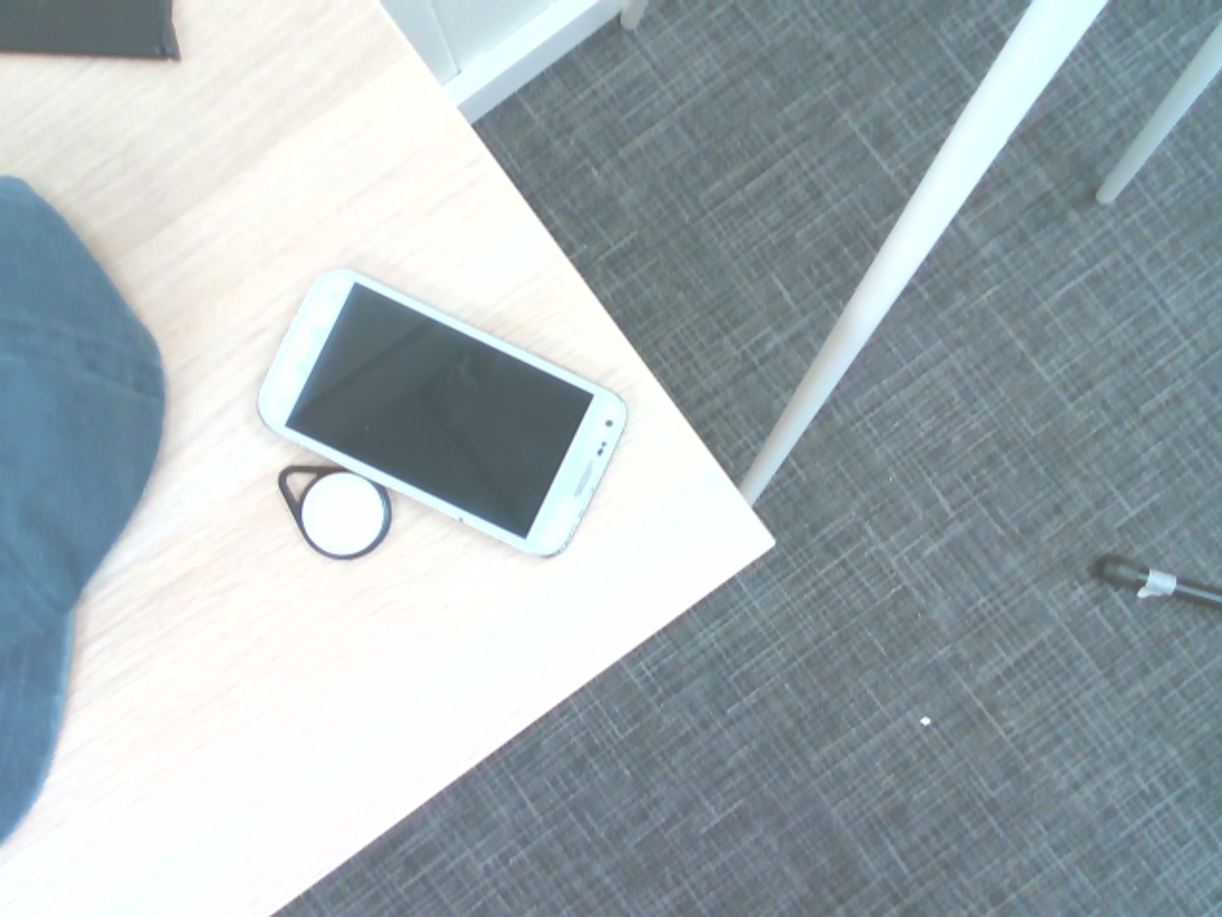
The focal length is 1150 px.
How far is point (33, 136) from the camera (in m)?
0.448
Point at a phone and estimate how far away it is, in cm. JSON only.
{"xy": [451, 409], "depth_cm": 43.1}
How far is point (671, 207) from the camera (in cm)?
125.7
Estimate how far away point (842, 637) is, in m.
1.210
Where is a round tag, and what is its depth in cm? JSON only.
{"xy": [344, 514], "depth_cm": 43.5}
